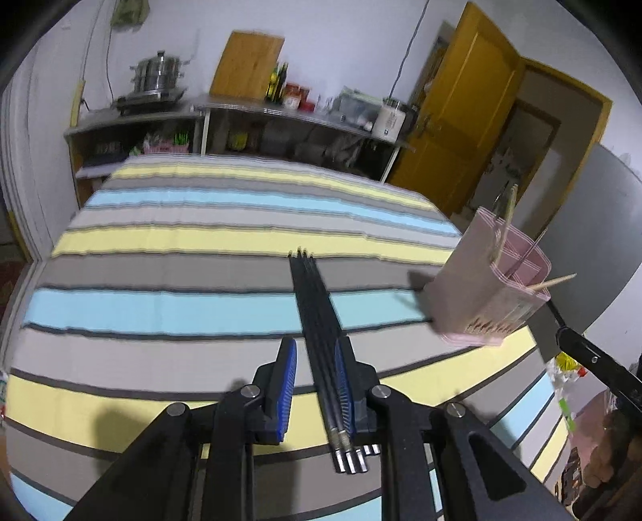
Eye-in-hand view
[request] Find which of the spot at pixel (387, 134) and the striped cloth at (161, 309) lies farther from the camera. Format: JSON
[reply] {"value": "spot at pixel (387, 134)"}
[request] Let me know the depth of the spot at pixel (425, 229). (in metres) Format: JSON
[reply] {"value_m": 0.472}
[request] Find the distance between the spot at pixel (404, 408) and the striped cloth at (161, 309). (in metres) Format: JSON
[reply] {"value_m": 0.210}
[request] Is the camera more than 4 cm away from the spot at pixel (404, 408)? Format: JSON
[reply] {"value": true}
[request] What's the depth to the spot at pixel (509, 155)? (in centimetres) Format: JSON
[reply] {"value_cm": 251.1}
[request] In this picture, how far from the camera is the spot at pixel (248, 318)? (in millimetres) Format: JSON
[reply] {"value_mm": 216}
